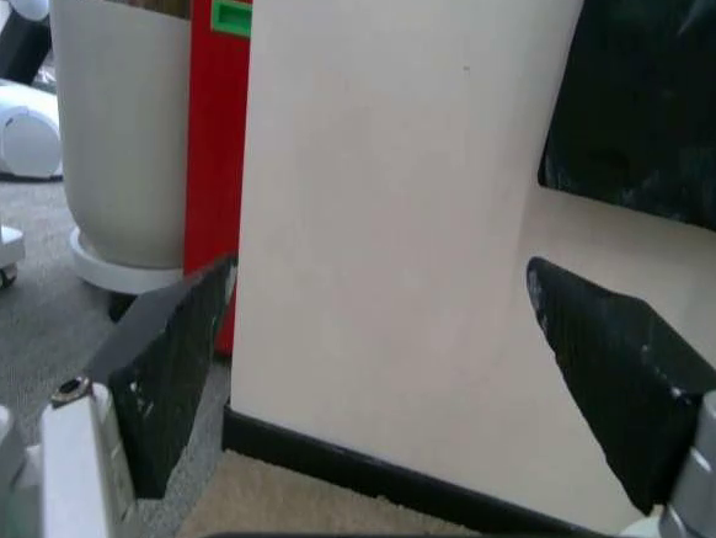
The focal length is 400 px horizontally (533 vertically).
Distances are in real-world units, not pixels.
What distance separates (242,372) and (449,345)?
319mm

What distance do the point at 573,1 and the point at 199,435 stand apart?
701 mm

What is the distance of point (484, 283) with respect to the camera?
0.530 metres

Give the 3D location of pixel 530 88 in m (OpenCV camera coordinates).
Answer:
(0.202, -0.158, 0.469)

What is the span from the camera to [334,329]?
582 mm

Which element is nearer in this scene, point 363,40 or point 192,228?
point 363,40

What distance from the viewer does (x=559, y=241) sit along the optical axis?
19.76 inches

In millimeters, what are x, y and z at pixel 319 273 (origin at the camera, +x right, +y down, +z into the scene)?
(-55, 6, 567)

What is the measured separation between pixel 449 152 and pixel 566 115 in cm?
13.0

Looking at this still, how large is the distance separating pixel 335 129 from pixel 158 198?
481mm

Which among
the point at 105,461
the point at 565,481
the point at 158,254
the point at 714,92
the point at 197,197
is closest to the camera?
the point at 105,461

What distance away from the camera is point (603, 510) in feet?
1.864

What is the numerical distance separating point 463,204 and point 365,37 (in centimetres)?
19.7

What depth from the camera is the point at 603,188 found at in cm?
45.3

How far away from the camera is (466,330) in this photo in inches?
21.57

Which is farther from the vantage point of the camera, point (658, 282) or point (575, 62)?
point (658, 282)

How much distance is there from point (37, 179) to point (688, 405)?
1.906m

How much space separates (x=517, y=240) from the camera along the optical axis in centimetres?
51.1

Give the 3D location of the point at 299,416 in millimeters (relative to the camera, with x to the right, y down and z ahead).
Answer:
(-92, 174, 626)

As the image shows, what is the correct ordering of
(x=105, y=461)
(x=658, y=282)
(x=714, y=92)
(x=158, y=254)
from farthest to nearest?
(x=158, y=254)
(x=658, y=282)
(x=714, y=92)
(x=105, y=461)

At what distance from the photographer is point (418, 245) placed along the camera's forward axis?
21.02 inches

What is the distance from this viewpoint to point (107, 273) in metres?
0.846

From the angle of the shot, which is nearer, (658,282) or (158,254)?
(658,282)
